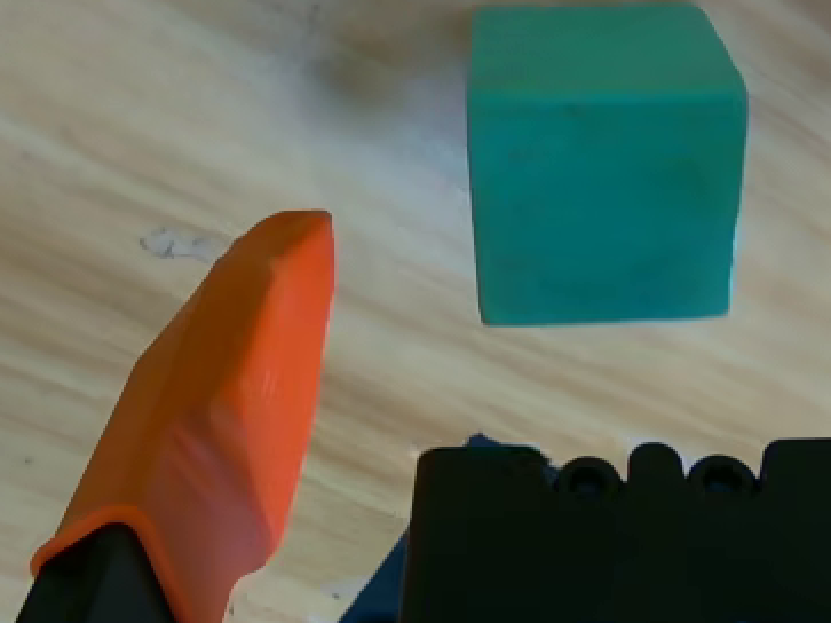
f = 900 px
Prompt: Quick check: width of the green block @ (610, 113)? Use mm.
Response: 39mm

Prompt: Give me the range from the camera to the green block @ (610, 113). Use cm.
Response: 12.7cm

